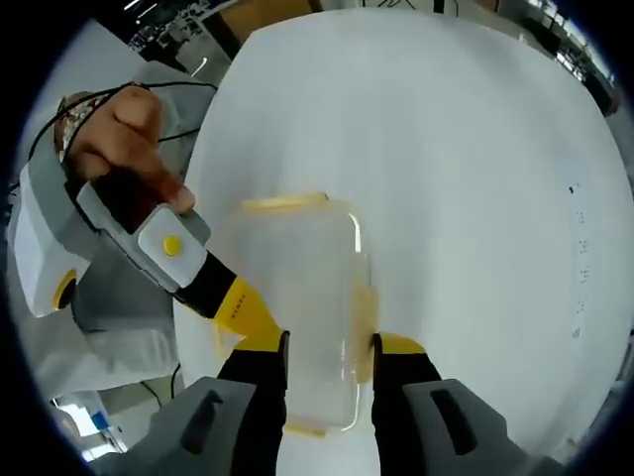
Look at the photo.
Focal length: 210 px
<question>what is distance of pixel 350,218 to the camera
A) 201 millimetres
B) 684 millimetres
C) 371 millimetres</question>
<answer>A)</answer>
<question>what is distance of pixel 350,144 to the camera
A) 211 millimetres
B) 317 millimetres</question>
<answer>A)</answer>
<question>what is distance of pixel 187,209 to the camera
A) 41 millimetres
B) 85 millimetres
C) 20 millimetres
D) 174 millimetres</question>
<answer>B)</answer>
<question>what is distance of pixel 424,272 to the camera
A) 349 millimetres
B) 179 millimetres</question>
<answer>B)</answer>
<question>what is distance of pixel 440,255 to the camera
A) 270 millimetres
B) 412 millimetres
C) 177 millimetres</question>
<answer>C)</answer>
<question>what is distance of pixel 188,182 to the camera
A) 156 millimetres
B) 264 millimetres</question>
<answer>B)</answer>
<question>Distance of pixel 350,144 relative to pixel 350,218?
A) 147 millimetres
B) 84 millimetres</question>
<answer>B)</answer>
